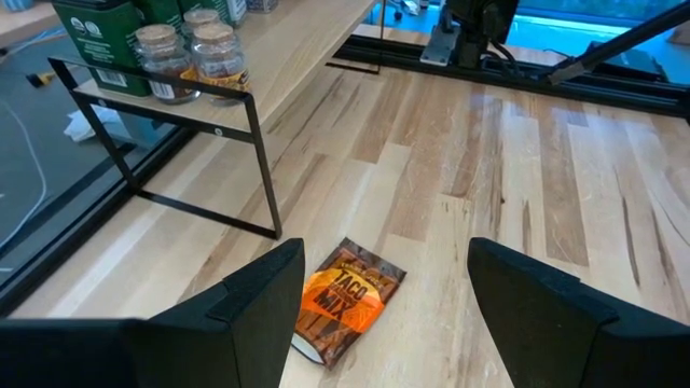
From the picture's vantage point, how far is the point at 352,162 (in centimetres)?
49.2

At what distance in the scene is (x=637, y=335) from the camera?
0.053 metres

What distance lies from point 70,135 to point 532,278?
2213mm

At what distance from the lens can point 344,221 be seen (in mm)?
417

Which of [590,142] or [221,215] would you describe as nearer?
[221,215]

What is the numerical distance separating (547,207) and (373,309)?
0.872 ft

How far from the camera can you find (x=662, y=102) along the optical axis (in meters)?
0.586

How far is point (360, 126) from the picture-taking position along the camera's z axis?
0.550m

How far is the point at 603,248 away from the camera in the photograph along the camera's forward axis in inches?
15.53

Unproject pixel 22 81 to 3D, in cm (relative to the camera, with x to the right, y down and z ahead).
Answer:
(-197.4, -70.3, 209.1)

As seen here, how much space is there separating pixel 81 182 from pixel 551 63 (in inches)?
71.05

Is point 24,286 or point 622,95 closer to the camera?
point 24,286

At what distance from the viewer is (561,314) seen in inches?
2.55

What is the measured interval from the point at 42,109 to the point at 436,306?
244.3 centimetres

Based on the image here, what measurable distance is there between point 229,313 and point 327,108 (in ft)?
1.803

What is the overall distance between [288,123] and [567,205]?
0.411 meters

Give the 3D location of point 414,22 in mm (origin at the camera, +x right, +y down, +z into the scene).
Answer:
(440, -1162, 2300)

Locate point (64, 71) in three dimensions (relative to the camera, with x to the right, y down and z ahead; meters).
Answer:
(-0.263, -0.116, 0.319)

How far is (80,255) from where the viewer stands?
1.241ft

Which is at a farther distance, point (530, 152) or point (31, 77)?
point (31, 77)

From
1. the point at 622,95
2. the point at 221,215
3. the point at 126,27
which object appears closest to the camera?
the point at 126,27

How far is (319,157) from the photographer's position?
1.628 feet

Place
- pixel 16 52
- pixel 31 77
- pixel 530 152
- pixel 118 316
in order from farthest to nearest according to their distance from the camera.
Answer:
pixel 16 52 > pixel 31 77 > pixel 530 152 > pixel 118 316
